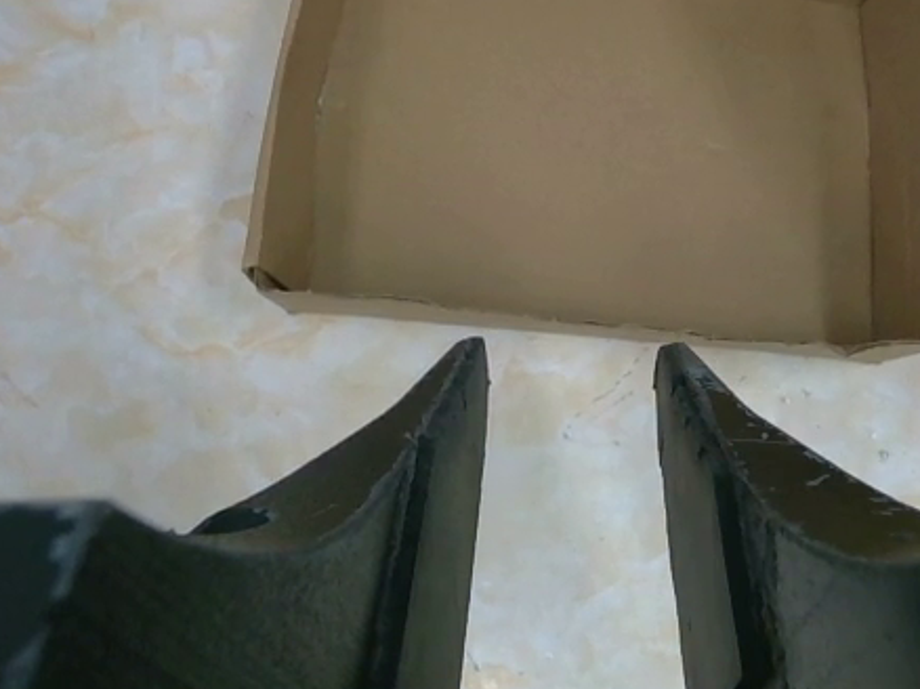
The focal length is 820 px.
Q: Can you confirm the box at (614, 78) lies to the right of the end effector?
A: Yes
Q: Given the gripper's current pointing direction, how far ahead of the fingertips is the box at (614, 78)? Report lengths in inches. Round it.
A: It's 9 inches.
